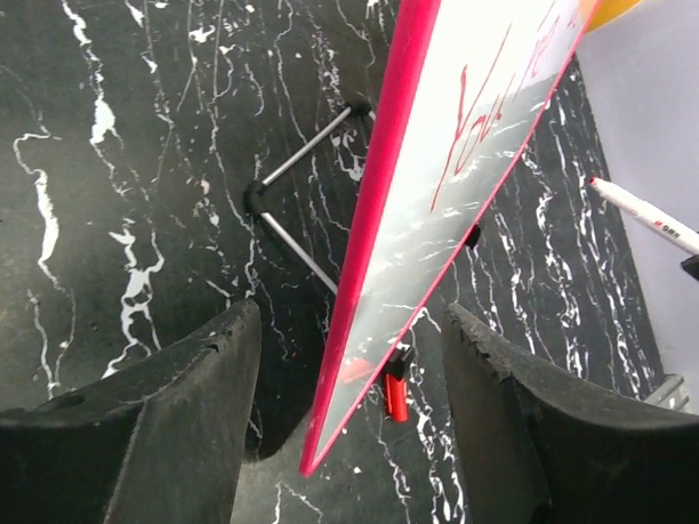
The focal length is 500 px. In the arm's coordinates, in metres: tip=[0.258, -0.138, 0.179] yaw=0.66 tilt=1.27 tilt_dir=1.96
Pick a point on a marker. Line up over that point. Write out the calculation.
Marker: pixel (652, 218)
Going straight down, the gripper lands at: (348, 313)
Gap right in the image ≈ 0.174 m
Gap up in the image ≈ 0.063 m
Image right, in the arm's axes = (cos(yaw), sin(yaw)) = (cos(0.66), sin(0.66)) = (0.790, 0.613)
Image up, in the arm's axes = (-sin(yaw), cos(yaw)) = (-0.613, 0.790)
Move = gap right × image right + gap up × image up = 0.174 × (0.790, 0.613) + 0.063 × (-0.613, 0.790) = (0.099, 0.156) m
New position = tip + move = (0.258, -0.138) + (0.099, 0.156) = (0.357, 0.018) m
Length of the move = √(0.099² + 0.156²) = 0.185 m
Already lined up (within 0.02 m)? 0.185 ≥ 0.02, so no
